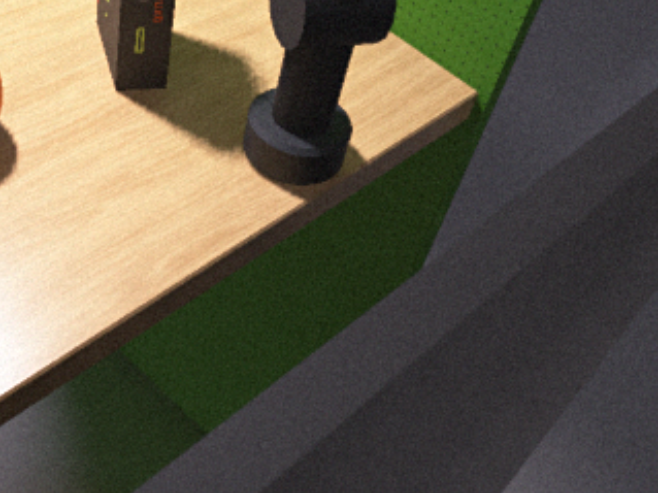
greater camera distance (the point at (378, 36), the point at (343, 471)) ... the point at (378, 36)
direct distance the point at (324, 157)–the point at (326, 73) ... 6.3 cm
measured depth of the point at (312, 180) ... 68.4 cm
